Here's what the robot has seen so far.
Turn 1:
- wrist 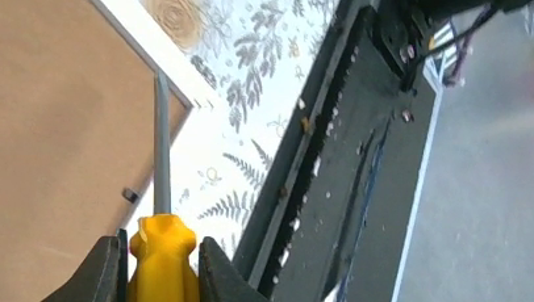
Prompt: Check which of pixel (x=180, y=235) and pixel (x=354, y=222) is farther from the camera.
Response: Pixel (x=354, y=222)

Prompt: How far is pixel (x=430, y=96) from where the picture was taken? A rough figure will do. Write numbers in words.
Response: Five hundred fifty-four millimetres

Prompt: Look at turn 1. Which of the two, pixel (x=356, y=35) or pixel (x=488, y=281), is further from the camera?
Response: Pixel (x=488, y=281)

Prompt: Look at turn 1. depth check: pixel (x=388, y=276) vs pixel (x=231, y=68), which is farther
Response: Pixel (x=388, y=276)

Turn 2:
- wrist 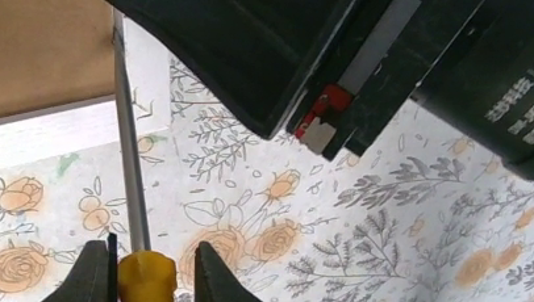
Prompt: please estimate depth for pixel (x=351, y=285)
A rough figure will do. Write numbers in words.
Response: Three hundred ninety-seven millimetres

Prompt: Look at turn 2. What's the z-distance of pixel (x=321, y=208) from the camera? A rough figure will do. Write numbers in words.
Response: Three hundred thirty-nine millimetres

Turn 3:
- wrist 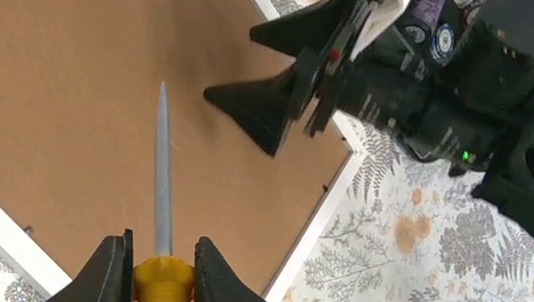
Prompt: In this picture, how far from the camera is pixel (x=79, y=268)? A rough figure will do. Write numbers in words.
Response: Three hundred ninety millimetres

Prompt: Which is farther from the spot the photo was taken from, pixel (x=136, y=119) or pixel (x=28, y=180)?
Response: Pixel (x=136, y=119)

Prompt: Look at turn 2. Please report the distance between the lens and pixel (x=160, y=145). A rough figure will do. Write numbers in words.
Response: Two hundred fifty-four millimetres

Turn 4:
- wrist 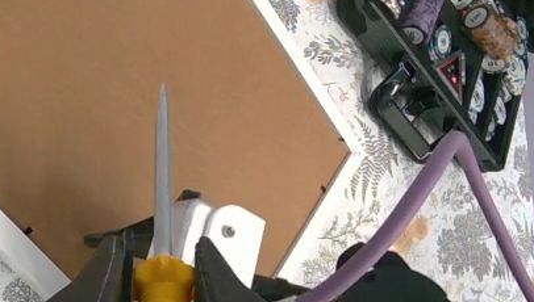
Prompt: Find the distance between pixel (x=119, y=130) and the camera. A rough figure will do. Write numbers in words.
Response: Four hundred twenty-nine millimetres

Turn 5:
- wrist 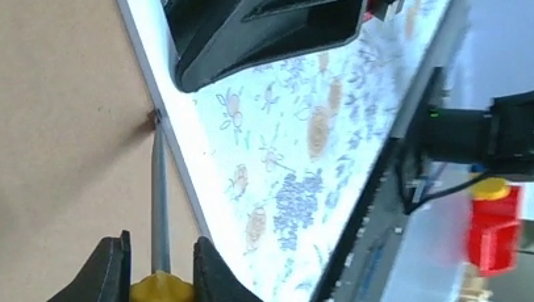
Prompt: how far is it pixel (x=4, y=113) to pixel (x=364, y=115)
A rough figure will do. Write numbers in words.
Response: Four hundred six millimetres

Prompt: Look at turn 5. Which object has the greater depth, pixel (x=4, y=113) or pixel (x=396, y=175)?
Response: Pixel (x=396, y=175)

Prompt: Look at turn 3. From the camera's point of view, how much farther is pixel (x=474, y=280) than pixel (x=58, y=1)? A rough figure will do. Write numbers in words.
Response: Four hundred nine millimetres

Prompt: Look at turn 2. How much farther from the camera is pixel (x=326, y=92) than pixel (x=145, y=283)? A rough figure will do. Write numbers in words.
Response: Forty-four millimetres

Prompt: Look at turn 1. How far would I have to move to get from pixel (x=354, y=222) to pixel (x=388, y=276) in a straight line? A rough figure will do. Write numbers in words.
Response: Fifty-six millimetres

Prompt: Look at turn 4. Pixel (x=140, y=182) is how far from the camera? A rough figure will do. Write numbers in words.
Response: Four hundred thirty-seven millimetres

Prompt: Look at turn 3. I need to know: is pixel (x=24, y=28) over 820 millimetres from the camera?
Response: No

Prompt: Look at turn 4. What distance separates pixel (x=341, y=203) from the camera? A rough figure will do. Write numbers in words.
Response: Six hundred forty-two millimetres

